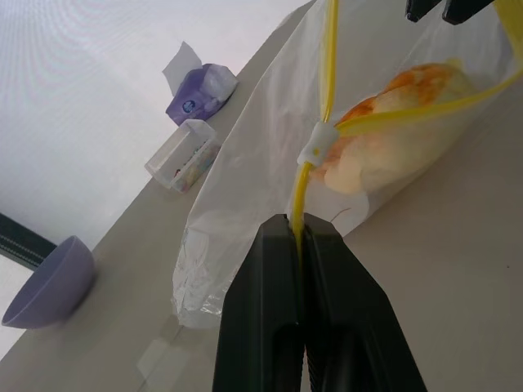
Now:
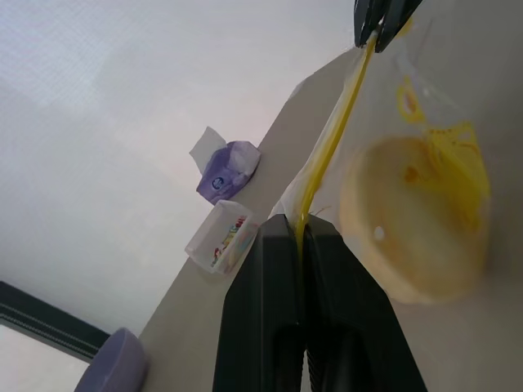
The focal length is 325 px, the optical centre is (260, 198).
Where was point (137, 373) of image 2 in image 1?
[83, 280]
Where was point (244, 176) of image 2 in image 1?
[217, 102]
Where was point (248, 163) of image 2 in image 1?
[223, 89]
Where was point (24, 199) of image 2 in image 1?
out of view
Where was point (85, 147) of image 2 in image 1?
[44, 44]
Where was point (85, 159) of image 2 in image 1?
[44, 59]
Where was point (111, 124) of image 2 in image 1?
[77, 23]
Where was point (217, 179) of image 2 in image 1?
[188, 102]
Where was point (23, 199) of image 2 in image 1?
out of view
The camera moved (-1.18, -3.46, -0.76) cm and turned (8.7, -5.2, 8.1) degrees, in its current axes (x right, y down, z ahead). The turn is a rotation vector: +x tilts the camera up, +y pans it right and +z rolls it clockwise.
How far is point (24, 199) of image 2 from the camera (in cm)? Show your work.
Same point in image 1: out of view, so can't triangulate
Depth ≈ 73.7 cm
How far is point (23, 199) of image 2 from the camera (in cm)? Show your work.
Same point in image 1: out of view, so can't triangulate
Depth ≈ 73.6 cm
